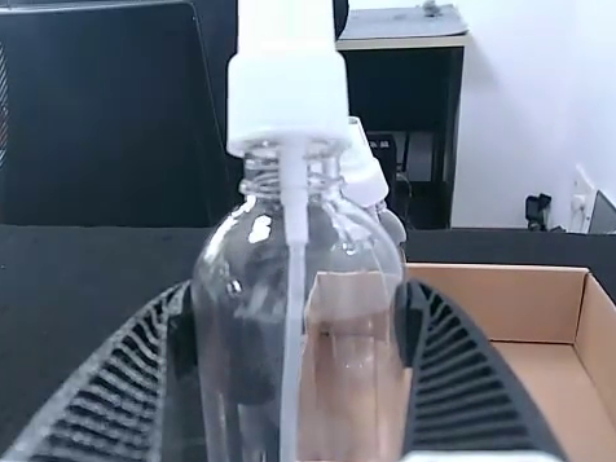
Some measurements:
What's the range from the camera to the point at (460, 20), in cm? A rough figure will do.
I'd say 162 centimeters.
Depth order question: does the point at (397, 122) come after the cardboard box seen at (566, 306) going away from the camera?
Yep
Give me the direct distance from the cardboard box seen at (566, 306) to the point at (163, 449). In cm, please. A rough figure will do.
Somewhere around 30 centimeters.
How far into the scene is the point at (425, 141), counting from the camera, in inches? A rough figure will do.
That's 72 inches.
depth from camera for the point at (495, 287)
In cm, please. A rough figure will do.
I'd say 35 centimeters.
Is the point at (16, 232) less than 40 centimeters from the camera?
Nope
